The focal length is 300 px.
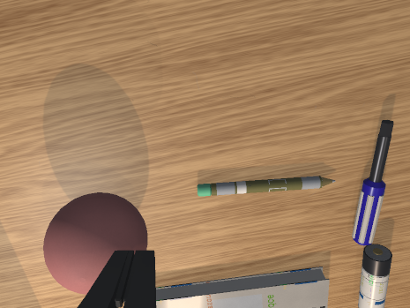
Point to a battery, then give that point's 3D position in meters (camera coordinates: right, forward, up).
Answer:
(374,280), at (0.143, 0.251, -0.107)

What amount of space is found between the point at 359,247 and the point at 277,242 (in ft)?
0.242

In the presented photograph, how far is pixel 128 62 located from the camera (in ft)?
0.619

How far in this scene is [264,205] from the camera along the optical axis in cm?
23.8

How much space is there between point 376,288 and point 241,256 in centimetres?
11.8

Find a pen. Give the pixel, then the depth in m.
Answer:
[263,185], 0.220 m

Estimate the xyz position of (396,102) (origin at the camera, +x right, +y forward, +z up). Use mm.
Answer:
(132, 207, 36)

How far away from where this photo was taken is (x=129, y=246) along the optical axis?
18.4cm

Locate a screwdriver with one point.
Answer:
[373,190]

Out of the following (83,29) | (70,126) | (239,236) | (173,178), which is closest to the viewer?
(83,29)

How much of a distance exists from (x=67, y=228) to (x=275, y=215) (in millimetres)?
154

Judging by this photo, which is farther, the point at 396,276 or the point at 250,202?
the point at 396,276

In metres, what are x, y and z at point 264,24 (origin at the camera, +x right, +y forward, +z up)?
(0.036, 0.183, 0.079)

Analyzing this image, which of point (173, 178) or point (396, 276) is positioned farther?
point (396, 276)

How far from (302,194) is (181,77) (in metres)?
0.130

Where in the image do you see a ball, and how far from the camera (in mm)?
(91, 237), 174 mm

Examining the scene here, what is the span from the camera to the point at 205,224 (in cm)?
24.3

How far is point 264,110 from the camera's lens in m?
0.206

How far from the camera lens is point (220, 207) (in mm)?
237

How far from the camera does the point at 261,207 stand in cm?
23.9

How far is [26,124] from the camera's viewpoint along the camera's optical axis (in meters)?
0.202
